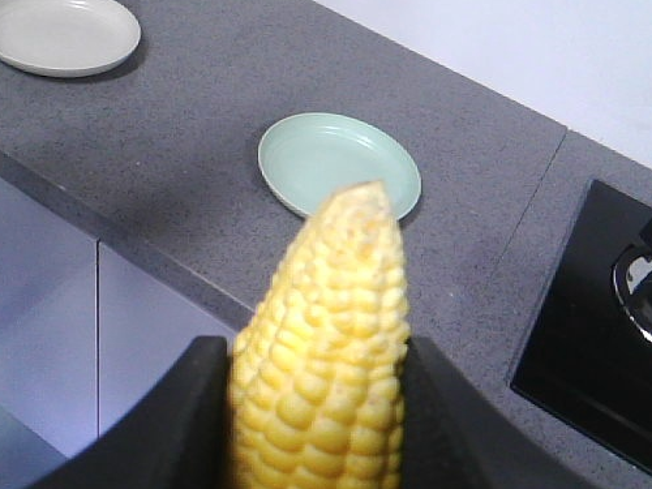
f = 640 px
Query: How far away does the surface at column 583, row 326 sit from the point where this was shot? Answer in a sentence.
Result: Along the camera's viewing axis, the surface at column 583, row 326 is 70.3 centimeters out.
Query: Who's farther from the camera here, the surface at column 119, row 244 or the surface at column 204, row 386? Answer in a sentence.
Result: Out of the surface at column 119, row 244 and the surface at column 204, row 386, the one further from the camera is the surface at column 119, row 244.
Query: How far does the camera sit from the surface at column 588, row 184? Answer in a sentence.
Result: In this image, the depth of the surface at column 588, row 184 is roughly 89.6 centimeters.
Query: I need to know which of the surface at column 430, row 270 and the surface at column 616, row 18 is farther from the camera. Answer in a sentence.
Result: From the camera's viewpoint, the farther of the surface at column 430, row 270 and the surface at column 616, row 18 is the surface at column 616, row 18.
Query: What's the spatial distance between the surface at column 616, row 18 and the surface at column 588, row 184? Answer in a sentence.
Result: The estimated distance from the surface at column 588, row 184 to the surface at column 616, row 18 is 22.5 centimeters.
Query: Can you measure the surface at column 204, row 386 to the surface at column 430, row 270? Answer in a sentence.
Result: The distance separating the surface at column 204, row 386 and the surface at column 430, row 270 is roughly 63.0 centimeters.
Query: Quick one: depth of the surface at column 22, row 0? Answer in a sentence.
Result: The surface at column 22, row 0 sits 83.8 centimeters from the camera.
Query: distance from the surface at column 583, row 326 to the surface at column 22, row 0? Answer in a sentence.
Result: The estimated distance from the surface at column 22, row 0 to the surface at column 583, row 326 is 80.1 centimeters.
